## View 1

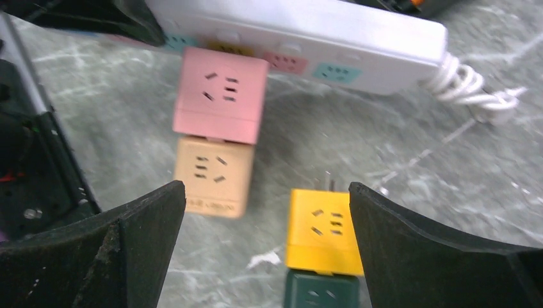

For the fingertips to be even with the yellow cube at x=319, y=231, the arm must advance 8mm.
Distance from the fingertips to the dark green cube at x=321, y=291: 109mm.
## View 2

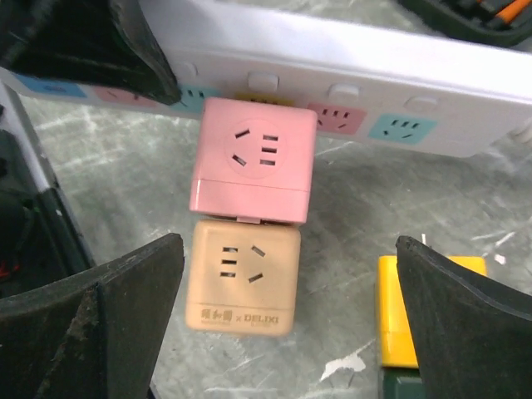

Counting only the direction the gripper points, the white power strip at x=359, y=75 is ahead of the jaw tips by 76mm.
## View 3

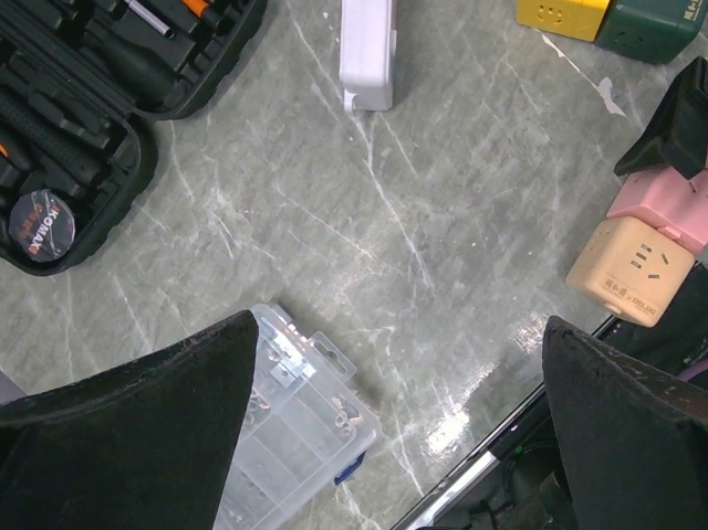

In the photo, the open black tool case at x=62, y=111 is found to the left of the gripper.
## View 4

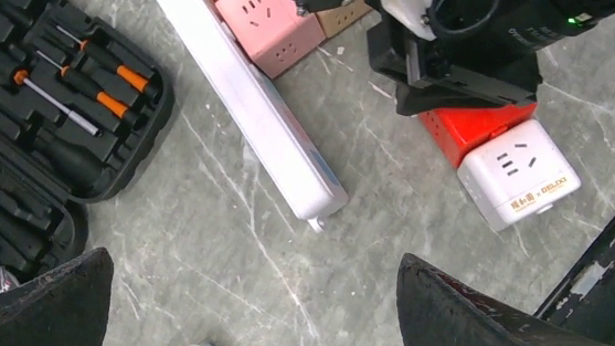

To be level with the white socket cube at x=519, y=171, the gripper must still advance 143mm.
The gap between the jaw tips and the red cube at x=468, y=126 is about 239mm.
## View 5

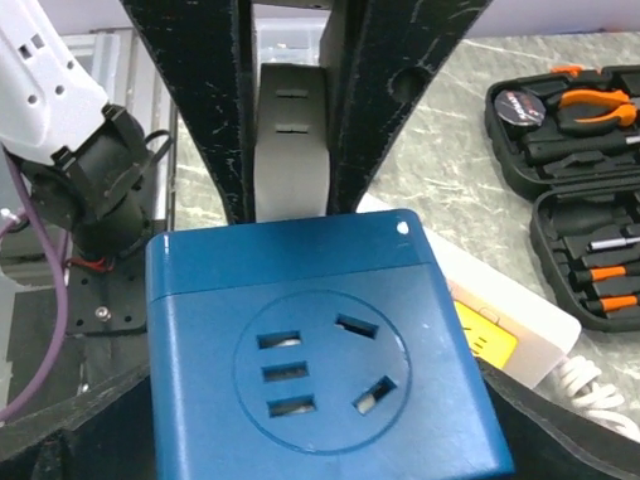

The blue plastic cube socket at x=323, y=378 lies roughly 55mm from the fingertips.
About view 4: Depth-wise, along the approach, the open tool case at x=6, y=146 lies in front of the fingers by 235mm.
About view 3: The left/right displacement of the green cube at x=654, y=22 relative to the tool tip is 153mm right.
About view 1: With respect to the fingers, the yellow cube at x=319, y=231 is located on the right.
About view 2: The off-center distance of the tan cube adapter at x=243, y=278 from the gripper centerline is 24mm left.
